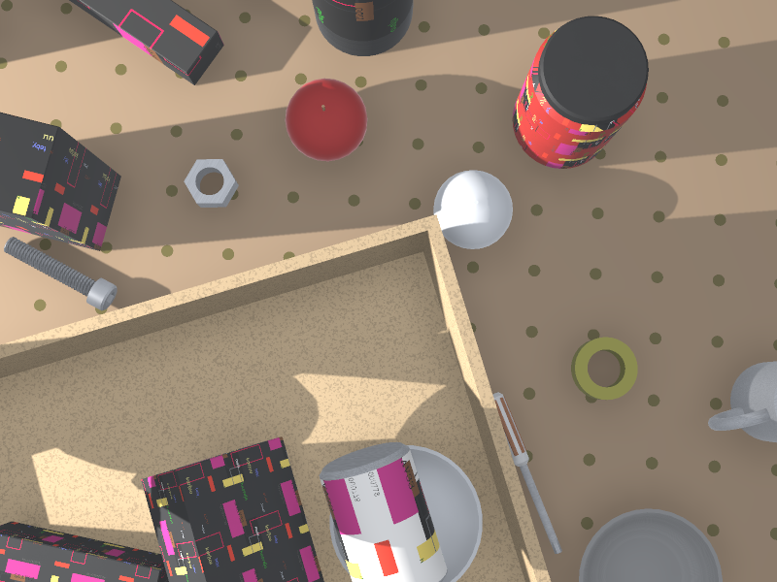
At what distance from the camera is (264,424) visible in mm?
872

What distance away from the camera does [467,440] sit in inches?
34.25

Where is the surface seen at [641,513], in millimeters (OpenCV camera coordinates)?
(209, 185, 841)

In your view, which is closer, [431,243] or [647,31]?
[431,243]

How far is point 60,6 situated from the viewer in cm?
91.2

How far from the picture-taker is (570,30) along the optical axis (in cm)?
75.2

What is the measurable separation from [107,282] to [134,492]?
0.592 feet

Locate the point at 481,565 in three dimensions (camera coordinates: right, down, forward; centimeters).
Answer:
(7.8, 23.3, 85.9)

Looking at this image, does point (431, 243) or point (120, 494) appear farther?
point (120, 494)

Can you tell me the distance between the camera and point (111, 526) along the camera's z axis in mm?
864

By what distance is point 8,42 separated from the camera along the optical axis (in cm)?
90.9

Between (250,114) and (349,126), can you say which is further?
(250,114)

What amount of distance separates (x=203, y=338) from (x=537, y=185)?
1.053 feet

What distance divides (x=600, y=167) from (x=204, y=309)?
366 millimetres

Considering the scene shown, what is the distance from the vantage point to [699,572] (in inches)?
33.45

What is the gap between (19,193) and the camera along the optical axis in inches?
28.48

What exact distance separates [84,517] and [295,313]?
9.79 inches
